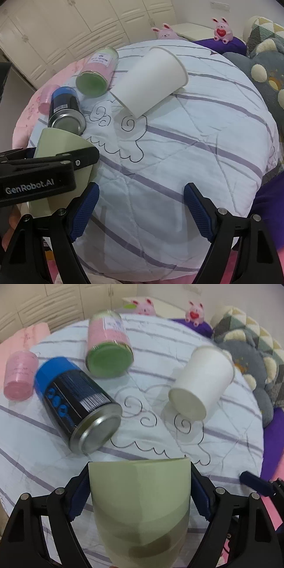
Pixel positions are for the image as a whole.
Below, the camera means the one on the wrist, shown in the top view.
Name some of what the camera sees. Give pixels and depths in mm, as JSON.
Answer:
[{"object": "bed", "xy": [187, 153], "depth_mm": 133}, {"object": "white paper cup", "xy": [152, 80], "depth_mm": 143}]

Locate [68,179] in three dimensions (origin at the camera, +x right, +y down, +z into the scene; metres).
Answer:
(-0.049, 0.024, 0.078)

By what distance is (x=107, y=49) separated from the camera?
256mm

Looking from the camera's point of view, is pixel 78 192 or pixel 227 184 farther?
pixel 78 192

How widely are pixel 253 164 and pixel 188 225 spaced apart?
90 mm

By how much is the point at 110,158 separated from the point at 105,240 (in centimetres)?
9.8

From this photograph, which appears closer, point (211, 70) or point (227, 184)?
point (227, 184)

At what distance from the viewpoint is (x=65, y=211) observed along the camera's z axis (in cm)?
6.8

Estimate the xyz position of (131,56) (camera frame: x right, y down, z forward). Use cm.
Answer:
(-2.7, -22.8, 30.4)

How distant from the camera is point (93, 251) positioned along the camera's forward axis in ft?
0.340

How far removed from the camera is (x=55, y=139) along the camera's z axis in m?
0.112

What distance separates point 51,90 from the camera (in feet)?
0.904

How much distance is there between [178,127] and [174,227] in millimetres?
107

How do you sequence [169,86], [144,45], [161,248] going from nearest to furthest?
1. [161,248]
2. [169,86]
3. [144,45]

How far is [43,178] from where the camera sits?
0.066 meters

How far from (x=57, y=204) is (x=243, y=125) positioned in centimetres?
22.5

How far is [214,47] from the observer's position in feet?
1.597

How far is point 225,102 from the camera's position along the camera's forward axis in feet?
0.484
